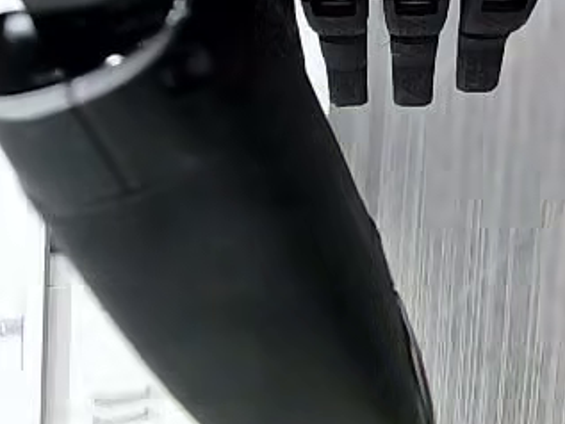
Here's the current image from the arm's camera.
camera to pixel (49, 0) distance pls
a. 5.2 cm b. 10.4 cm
a

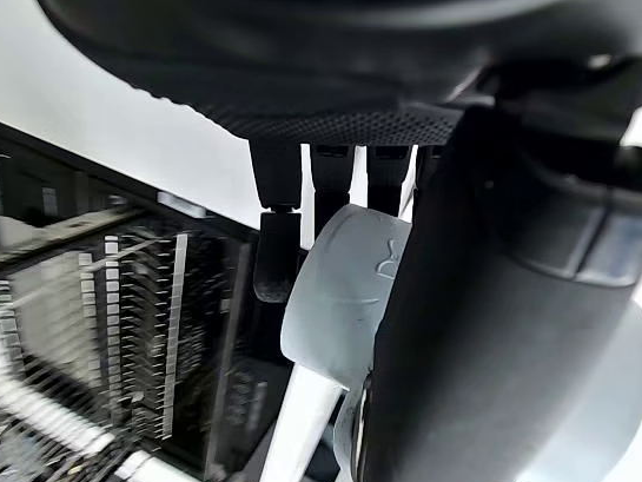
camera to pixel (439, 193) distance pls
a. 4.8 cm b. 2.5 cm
a

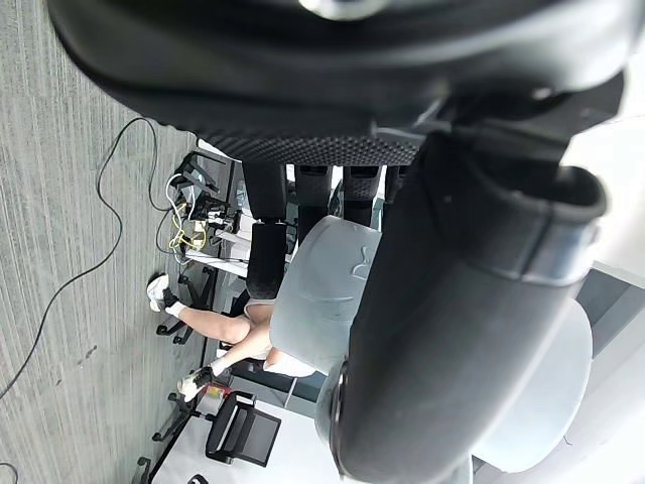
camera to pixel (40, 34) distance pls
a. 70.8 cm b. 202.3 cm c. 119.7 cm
a

